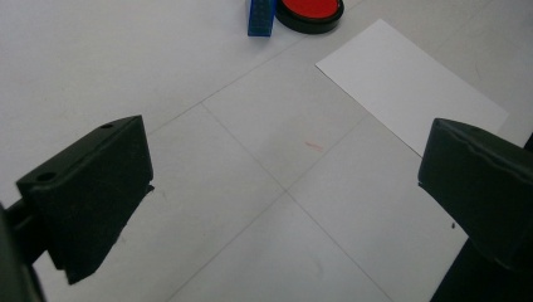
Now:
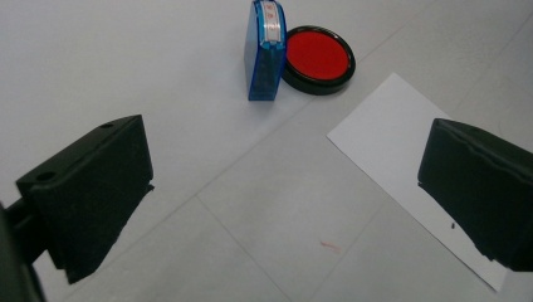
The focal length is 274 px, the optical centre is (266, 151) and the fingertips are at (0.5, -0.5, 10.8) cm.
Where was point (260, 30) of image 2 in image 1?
out of view
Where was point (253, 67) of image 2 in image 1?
[249, 7]
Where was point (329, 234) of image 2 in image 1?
[313, 137]
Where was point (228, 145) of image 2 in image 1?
[229, 68]
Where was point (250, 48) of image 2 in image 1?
out of view
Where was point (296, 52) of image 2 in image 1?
out of view
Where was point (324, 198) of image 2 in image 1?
[311, 110]
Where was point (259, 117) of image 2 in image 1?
[257, 49]
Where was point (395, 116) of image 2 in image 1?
[379, 53]
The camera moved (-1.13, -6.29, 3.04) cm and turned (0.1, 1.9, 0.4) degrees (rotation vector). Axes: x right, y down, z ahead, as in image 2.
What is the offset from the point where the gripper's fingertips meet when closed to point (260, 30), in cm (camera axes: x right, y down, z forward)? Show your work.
Same point in image 1: out of view, so can't triangulate
Estimated depth ≈ 17.3 cm
Right of the camera = (x - centre x) * depth / focal length = (260 - 266) * 17.3 / 274 = -0.4 cm
Down from the camera = (y - centre y) * depth / focal length = (30 - 151) * 17.3 / 274 = -7.6 cm
Offset = (right, down, depth) - fingertips = (-0.4, -7.6, 17.3) - (0.5, -0.5, 10.8) = (-0.9, -7.1, 6.5) cm
Between the fingers? no
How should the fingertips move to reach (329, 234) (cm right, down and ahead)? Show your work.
Same point in image 1: (313, 137)
Lens distortion: small
Without the rotation = (313, 137) rotated by (-0.1, -1.9, -0.4) degrees = (304, 137)
Shift in y = 137 - 234 = -97 px
Pixels from centre = 137 - 151 = -14 px
Depth = (focal length * move down - pixels from centre * move ahead) / shift = (274 * (-6.29) - (-14) * 3.04) / (-97) = (-1723.46 - (-42.56)) / (-97) = -1680.9 / (-97) = 17.3 cm
Right of the camera = (x - centre x) * depth / focal length = (329 - 266) * 17.3 / 274 = 4.0 cm
Down from the camera = (y - centre y) * depth / focal length = (234 - 151) * 17.3 / 274 = 5.2 cm
Offset = (right, down, depth) - fingertips = (4.0, 5.2, 17.3) - (0.5, -0.5, 10.8) = (3.5, 5.7, 6.5) cm
Between the fingers? no
